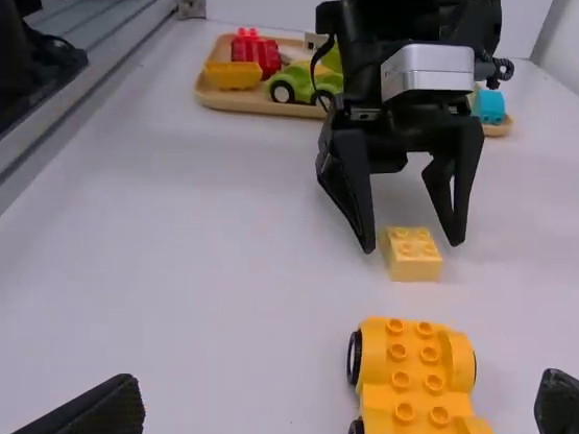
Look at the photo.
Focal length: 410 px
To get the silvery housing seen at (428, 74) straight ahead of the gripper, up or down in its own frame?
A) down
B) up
B
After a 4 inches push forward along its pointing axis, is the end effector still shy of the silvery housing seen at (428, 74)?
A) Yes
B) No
A
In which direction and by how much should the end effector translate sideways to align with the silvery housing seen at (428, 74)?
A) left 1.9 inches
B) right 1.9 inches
B
